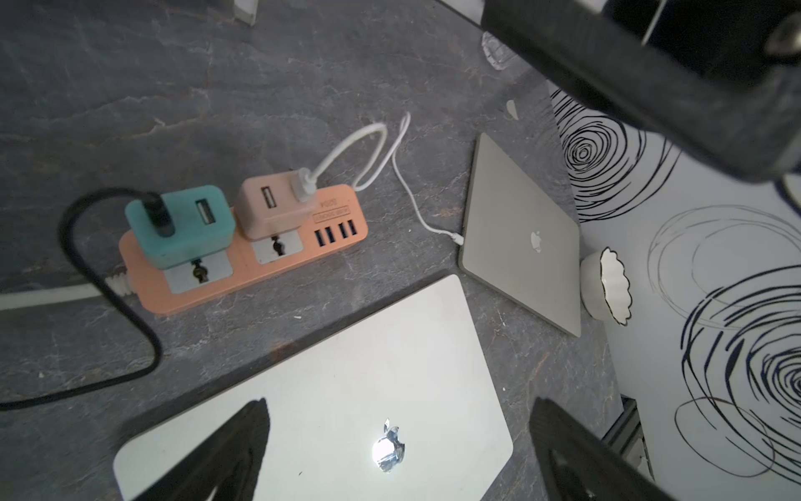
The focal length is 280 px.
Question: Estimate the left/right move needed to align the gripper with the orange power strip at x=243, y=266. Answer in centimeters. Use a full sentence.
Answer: The left/right gap between the gripper fingers and the orange power strip at x=243, y=266 measures 10.3 cm to the left.

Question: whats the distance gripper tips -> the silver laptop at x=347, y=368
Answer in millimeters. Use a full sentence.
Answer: The separation between the fingertips and the silver laptop at x=347, y=368 measures 151 mm.

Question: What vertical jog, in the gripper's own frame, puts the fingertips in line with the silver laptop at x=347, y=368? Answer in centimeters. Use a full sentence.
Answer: The up/down offset of the silver laptop at x=347, y=368 from the tool axis, in the gripper's own frame, is 9.9 cm down.

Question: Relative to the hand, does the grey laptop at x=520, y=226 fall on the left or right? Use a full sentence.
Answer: Measured against the claw, the grey laptop at x=520, y=226 lies right.

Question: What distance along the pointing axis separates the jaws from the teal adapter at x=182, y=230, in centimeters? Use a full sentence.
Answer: Depth-wise, along the approach, the teal adapter at x=182, y=230 lies in front of the fingers by 6.2 cm.

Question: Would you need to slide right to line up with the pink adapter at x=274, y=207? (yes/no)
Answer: No.

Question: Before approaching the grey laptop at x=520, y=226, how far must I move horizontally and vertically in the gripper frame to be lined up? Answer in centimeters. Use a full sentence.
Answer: To center the grey laptop at x=520, y=226 on the tool axis, the gripper moves 19.4 cm to the right and 7.6 cm down.

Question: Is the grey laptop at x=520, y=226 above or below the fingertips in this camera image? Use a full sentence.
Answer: The grey laptop at x=520, y=226 appears above the fingertips in the camera image.

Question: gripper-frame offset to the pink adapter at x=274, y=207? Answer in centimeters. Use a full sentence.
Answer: The hand-frame displacement from the fingertips to the pink adapter at x=274, y=207 is 7.1 cm to the left, 3.7 cm up and 9.3 cm forward.

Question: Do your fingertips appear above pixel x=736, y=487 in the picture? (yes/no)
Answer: Yes.

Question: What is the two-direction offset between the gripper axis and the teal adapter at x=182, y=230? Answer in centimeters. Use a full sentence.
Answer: To center the teal adapter at x=182, y=230 on the tool axis, the gripper moves 10.3 cm to the left and 3.6 cm up.

